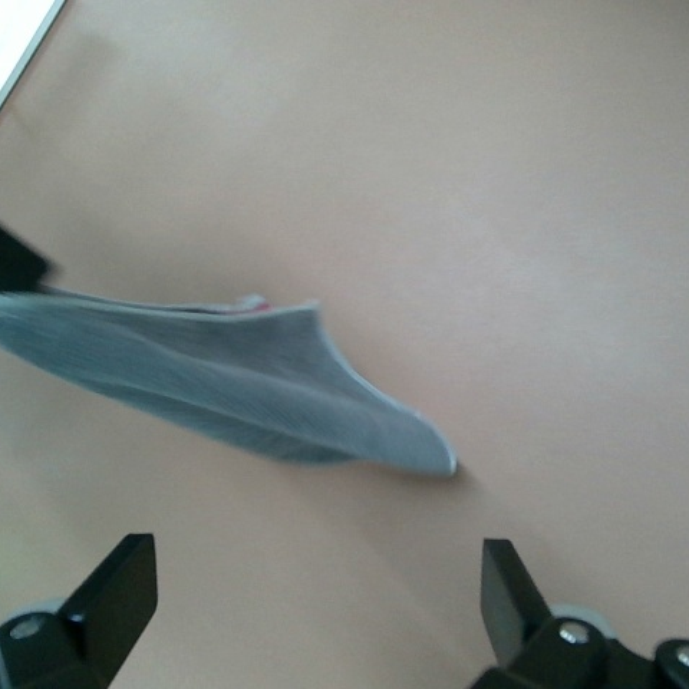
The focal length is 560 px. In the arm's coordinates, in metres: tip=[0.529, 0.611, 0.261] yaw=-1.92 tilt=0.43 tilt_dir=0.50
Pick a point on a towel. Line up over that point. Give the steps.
Towel: at (250, 373)
Where the gripper would land: (461, 479)
Offset right in the picture ≈ -0.170 m
Offset up in the picture ≈ 0.087 m
Picture right, in the arm's axes = (cos(yaw), sin(yaw)) = (cos(-1.92), sin(-1.92)) = (-0.342, -0.940)
Picture up, in the arm's axes = (-sin(yaw), cos(yaw)) = (0.940, -0.342)
Move = offset right × picture right + offset up × picture up = -0.170 × (-0.342, -0.940) + 0.087 × (0.940, -0.342) = (0.140, 0.130) m
Target = tip + move = (0.529, 0.611) + (0.140, 0.130) = (0.669, 0.741) m
Distance to move = √(0.140² + 0.130²) = 0.191 m
Lined up before the move (within 0.02 m)? 0.191 ≥ 0.02, so no
